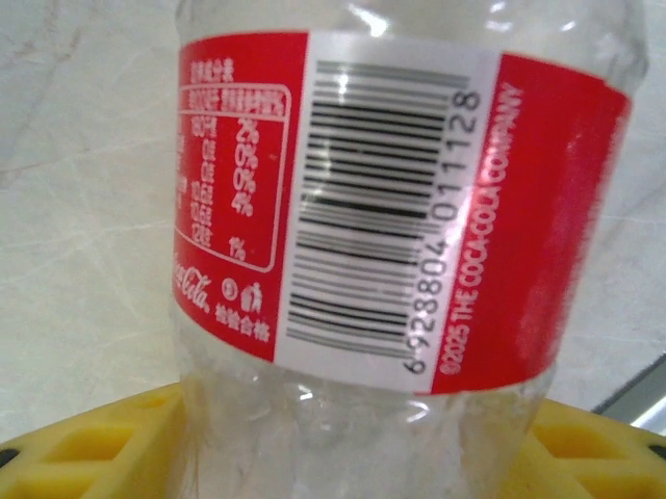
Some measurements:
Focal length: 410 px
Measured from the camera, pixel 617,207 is 10.5 cm away.
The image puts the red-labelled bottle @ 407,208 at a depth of 5.2 cm.
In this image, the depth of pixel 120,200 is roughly 9.0 cm.
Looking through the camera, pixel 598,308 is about 11.2 cm away.
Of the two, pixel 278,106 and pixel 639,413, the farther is pixel 639,413.
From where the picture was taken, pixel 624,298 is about 11.2 cm away.
